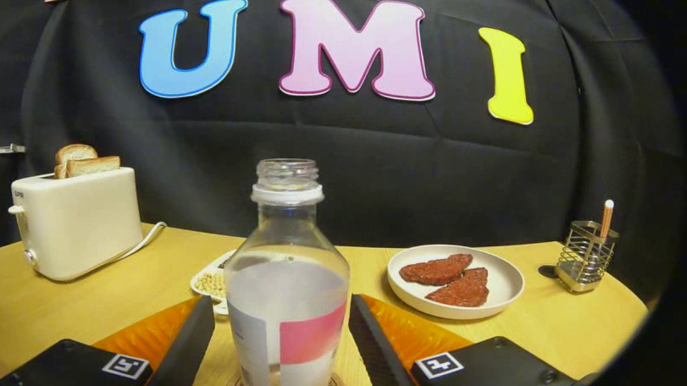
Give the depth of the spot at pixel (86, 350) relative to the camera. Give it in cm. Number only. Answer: 5.0
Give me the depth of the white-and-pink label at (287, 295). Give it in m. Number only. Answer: 0.104
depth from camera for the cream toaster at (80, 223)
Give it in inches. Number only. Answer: 9.8
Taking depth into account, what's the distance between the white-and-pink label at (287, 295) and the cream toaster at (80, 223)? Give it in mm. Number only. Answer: 361
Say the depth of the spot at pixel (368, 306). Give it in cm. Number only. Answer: 14.0
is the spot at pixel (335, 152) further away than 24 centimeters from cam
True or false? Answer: true
